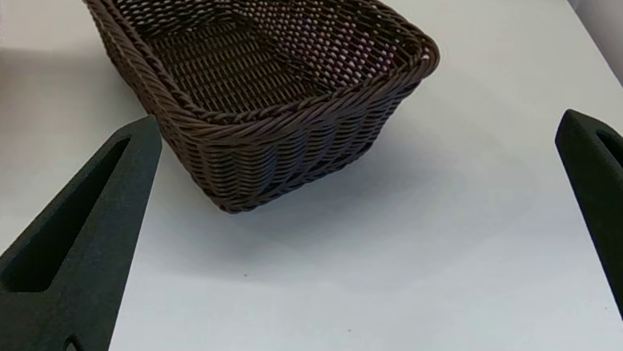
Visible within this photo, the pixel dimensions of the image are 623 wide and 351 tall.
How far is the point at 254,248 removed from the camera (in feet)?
1.313

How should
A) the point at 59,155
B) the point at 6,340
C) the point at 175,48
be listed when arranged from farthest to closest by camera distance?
the point at 175,48 > the point at 59,155 > the point at 6,340

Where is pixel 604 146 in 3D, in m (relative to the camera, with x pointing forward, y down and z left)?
(0.109, -0.006, -0.062)

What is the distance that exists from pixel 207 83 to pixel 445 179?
259 millimetres

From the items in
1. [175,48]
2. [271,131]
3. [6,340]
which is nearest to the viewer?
[6,340]

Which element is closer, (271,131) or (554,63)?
(271,131)

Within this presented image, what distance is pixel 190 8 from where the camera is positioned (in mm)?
597

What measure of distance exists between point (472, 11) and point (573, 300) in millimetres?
466

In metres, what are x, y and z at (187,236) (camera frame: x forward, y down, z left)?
(0.406, 0.047, 0.096)

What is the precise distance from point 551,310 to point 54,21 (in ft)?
2.060

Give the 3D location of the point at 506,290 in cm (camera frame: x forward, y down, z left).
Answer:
(38.5, 8.4, -14.3)

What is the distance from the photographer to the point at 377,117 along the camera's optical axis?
428 millimetres

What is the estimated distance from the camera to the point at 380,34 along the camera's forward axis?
1.538ft

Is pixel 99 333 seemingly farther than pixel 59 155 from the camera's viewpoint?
No

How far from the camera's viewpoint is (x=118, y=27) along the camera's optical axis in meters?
0.421

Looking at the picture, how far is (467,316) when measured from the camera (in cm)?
36.8

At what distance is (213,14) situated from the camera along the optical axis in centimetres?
61.6

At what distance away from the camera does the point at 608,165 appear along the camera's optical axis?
10.3cm

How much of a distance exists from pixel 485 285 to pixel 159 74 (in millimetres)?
288

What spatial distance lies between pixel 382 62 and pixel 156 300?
280 mm

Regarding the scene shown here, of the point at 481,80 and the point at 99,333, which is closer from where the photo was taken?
the point at 99,333

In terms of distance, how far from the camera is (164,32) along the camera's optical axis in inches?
23.19

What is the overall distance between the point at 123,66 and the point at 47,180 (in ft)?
0.406
